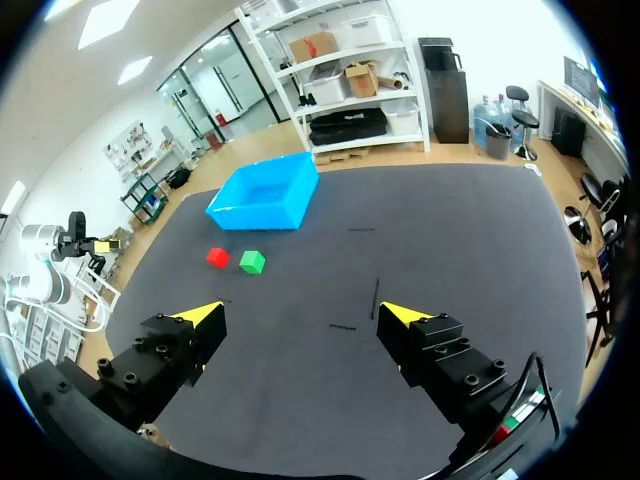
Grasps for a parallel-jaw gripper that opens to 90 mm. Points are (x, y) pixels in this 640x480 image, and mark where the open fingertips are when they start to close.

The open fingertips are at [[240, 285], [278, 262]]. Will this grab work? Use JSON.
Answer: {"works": false, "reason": "slips"}

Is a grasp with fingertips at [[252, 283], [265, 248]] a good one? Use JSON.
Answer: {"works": true}

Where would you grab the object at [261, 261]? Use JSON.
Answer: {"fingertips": [[245, 277], [264, 251]]}

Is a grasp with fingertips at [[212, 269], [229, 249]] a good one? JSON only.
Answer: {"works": true}

